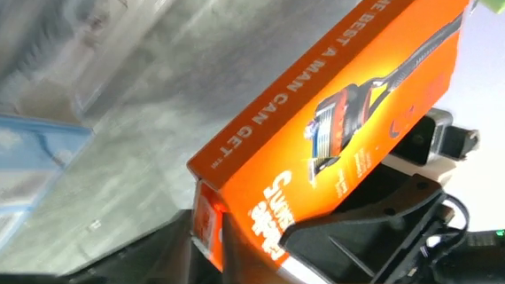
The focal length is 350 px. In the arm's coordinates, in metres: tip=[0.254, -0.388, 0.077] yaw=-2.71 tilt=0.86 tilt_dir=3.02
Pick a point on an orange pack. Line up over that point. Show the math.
Orange pack: pixel (281, 166)
Where the gripper would land: (112, 120)
Offset right in the picture ≈ 0.042 m
Offset up in the picture ≈ -0.005 m
Picture right, in the arm's axes = (cos(yaw), sin(yaw)) = (cos(-2.71), sin(-2.71)) = (-0.908, -0.418)
Picture up, in the arm's axes = (-sin(yaw), cos(yaw)) = (0.418, -0.908)
Move = offset right * picture right + offset up * picture up = 0.042 * (-0.908, -0.418) + (-0.005) * (0.418, -0.908) = (-0.040, -0.013) m
Target = tip + move = (0.254, -0.388) + (-0.040, -0.013) = (0.214, -0.401) m
Distance to move = sqrt((-0.040)^2 + (-0.013)^2) = 0.042 m
Lined up before the move (within 0.02 m)? 0.042 >= 0.02, so no
